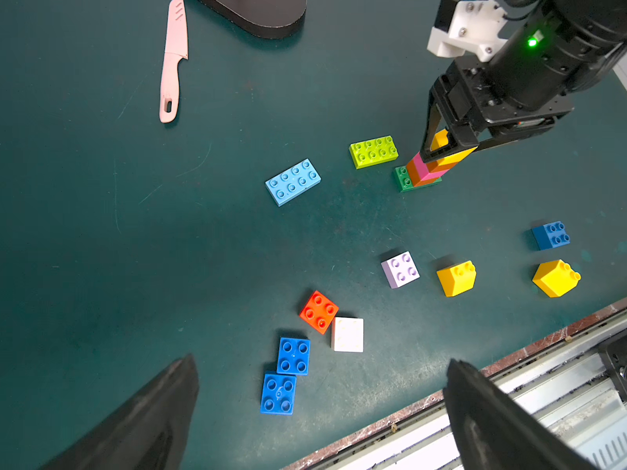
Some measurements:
[request] To widen the gap between the light-blue brick located at column 288, row 185 and the yellow brick located at column 557, row 278 by moving only the light-blue brick located at column 288, row 185, should it be shoved right or left in the image?
(a) right
(b) left
[reply] (b) left
[request] Which side of the yellow brick located at column 557, row 278, right or left in the camera view, faces away from the light-blue brick located at column 288, row 185?
(a) right
(b) left
[reply] (a) right
